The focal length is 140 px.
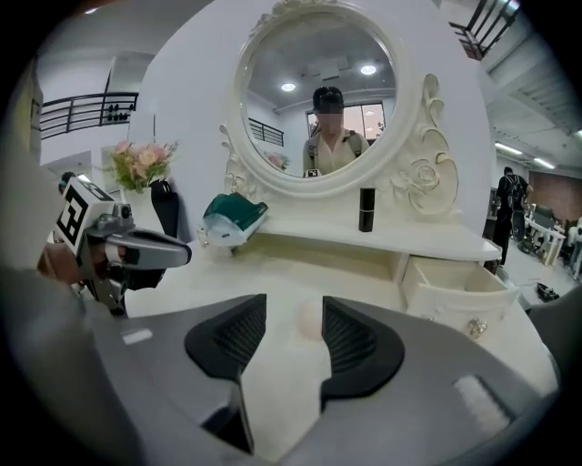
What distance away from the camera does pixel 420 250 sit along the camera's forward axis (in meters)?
0.149

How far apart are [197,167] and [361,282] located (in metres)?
0.782

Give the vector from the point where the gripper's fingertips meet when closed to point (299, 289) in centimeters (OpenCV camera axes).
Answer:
(1.8, 5.4, 12.6)

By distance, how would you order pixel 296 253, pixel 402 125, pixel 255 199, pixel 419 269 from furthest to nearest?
pixel 255 199
pixel 296 253
pixel 402 125
pixel 419 269

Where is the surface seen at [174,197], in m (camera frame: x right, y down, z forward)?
(-0.797, -0.213, 0.733)

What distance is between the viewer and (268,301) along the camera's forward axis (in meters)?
0.213

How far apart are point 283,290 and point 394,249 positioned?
0.635 ft

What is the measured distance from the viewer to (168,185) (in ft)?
2.658

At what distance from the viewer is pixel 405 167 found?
8.53 inches

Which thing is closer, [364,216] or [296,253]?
[364,216]

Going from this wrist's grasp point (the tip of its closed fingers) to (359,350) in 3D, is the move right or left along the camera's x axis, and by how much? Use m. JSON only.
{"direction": "right", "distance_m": 0.042}

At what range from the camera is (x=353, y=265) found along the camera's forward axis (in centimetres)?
28.0

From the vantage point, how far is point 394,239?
181 mm

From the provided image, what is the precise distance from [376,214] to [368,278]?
14.0 centimetres

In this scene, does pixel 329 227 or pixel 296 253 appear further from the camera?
pixel 296 253

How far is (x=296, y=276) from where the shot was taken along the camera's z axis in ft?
0.888

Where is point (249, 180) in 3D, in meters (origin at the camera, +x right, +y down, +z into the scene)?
(-0.138, -0.154, 0.406)

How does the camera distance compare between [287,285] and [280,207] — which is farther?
[280,207]

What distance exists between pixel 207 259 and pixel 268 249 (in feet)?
0.596

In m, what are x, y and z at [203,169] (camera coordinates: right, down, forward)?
(-0.414, -0.275, 0.532)

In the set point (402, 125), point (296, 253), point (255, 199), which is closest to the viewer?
point (402, 125)

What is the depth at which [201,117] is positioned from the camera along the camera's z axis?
43.0 centimetres

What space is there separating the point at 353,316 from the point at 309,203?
11.82 inches

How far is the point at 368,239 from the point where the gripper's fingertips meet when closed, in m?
0.154

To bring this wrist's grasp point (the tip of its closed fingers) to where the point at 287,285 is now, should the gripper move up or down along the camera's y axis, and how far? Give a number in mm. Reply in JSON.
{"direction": "down", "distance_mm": 51}

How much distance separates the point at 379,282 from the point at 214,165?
2.136 ft

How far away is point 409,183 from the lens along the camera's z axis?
0.219 m
